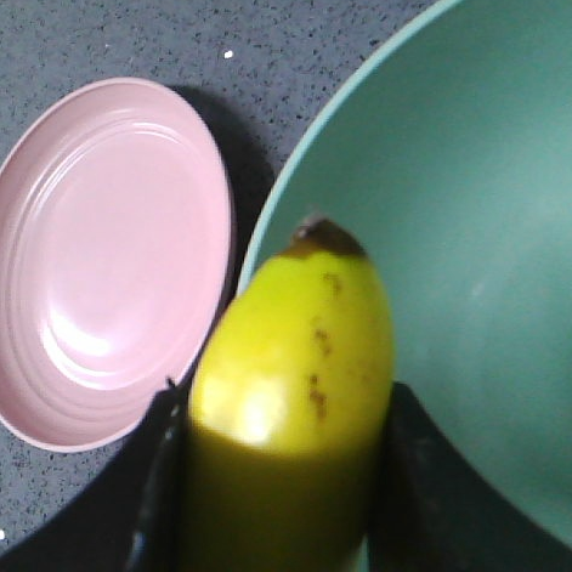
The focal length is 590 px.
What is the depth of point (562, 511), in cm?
18.8
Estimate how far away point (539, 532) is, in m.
0.068
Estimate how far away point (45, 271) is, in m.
0.365
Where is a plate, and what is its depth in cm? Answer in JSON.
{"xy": [98, 255], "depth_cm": 34.3}
